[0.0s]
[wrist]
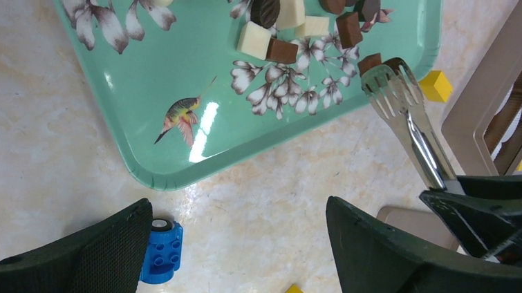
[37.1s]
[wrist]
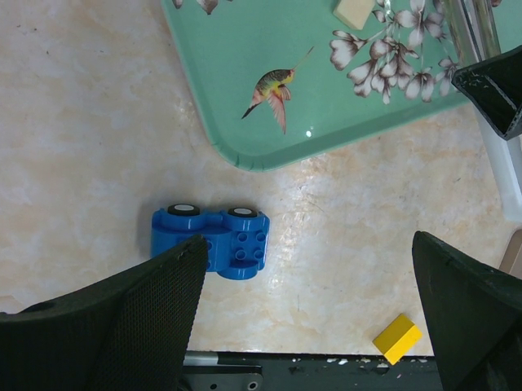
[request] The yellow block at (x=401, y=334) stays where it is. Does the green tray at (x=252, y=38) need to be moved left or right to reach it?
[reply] Right
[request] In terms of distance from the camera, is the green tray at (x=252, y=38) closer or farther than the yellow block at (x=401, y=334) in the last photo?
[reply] Closer
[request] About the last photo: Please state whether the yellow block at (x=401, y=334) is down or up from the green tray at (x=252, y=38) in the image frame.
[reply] Down
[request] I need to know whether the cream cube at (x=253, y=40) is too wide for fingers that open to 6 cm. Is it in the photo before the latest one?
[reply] No
